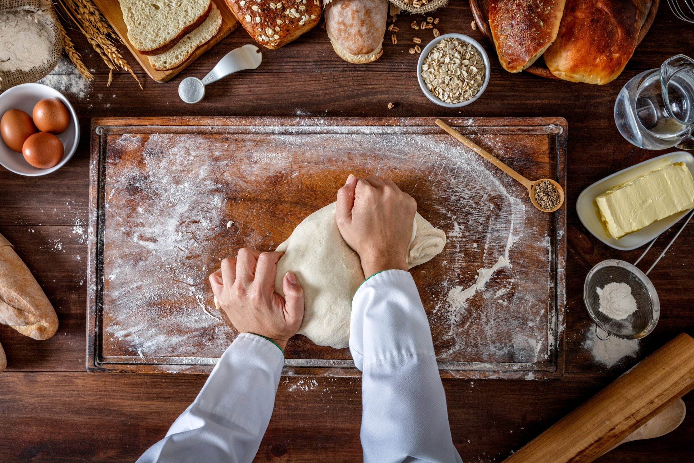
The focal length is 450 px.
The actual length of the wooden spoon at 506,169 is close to 21 cm.
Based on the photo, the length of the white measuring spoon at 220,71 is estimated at 13 cm.
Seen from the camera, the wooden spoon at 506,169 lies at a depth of 62 cm.
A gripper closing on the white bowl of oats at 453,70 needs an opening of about 10 cm.
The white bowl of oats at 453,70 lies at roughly 62 cm from the camera.
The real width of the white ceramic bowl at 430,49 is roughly 10 cm.
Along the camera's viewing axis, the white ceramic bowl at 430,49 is 62 cm out.
